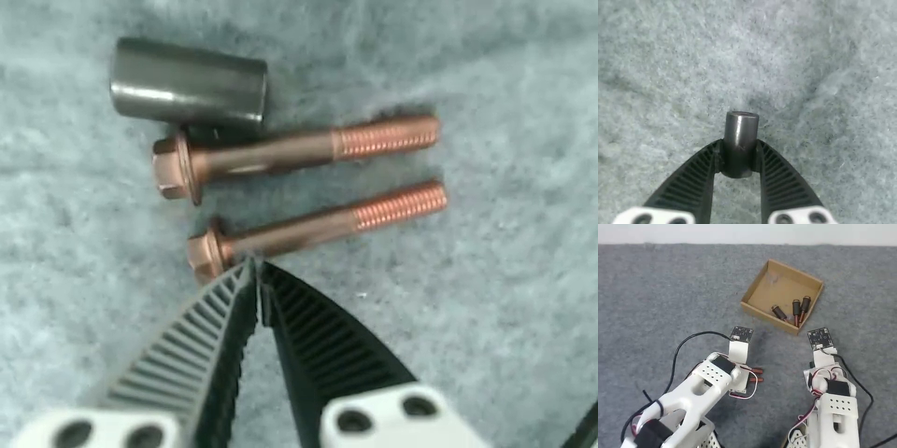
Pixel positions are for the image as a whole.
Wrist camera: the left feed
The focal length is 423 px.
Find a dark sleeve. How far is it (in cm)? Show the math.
Location: (188, 83)
Edges: (110, 72), (264, 98)
Size in pixels = sqrt((264 - 110)^2 + (98 - 72)^2) = 156 px
Physical size ≈ 4.1 cm
Depth = focal length * physical size / size in pixels = 423 * 4.1 / 156 = 11.1 cm
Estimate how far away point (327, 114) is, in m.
0.14
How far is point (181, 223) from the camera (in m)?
0.14
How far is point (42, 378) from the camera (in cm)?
15.8
